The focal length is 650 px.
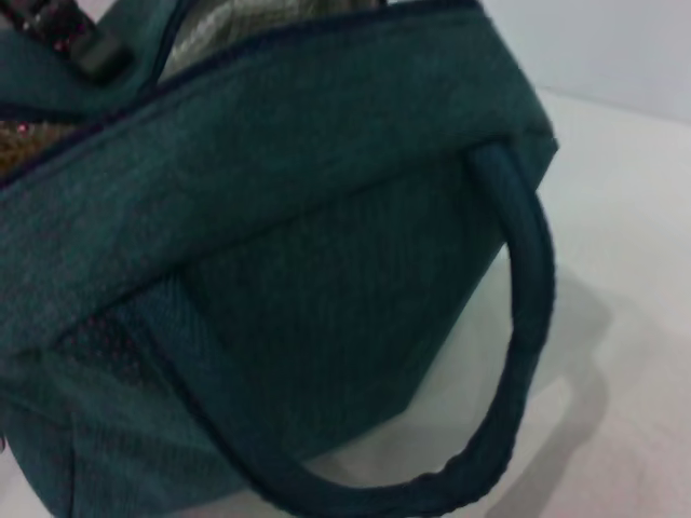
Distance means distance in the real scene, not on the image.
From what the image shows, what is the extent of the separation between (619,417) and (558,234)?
0.143m

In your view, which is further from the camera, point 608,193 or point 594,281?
point 608,193

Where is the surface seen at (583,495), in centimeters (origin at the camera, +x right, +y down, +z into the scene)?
(8.1, 8.2, 23.1)

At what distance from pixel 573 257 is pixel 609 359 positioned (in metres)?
0.084

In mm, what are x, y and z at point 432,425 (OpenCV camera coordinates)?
(33, 68, 268)

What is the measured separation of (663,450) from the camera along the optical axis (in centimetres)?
24.2

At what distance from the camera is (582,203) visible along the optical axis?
40.3 cm

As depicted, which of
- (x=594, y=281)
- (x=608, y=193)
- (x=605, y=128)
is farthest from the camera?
(x=605, y=128)

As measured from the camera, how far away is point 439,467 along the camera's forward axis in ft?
0.823

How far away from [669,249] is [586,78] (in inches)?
8.78

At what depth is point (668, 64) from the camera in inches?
17.74

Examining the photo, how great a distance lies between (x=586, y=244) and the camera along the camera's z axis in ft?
1.195

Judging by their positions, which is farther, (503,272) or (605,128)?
(605,128)

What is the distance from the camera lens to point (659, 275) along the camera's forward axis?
33.0 centimetres

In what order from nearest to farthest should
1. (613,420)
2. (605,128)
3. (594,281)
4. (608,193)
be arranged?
(613,420) → (594,281) → (608,193) → (605,128)

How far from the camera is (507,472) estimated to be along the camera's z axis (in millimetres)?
244

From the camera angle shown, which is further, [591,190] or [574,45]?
[574,45]

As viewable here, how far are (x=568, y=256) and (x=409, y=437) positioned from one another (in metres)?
0.151

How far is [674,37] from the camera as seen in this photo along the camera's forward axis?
17.20 inches

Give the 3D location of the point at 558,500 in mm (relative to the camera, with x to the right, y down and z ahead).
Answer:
(72, 84, 231)

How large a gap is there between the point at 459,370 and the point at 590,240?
12.8cm

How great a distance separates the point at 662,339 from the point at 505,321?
0.222 feet

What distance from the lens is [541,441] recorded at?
253 millimetres
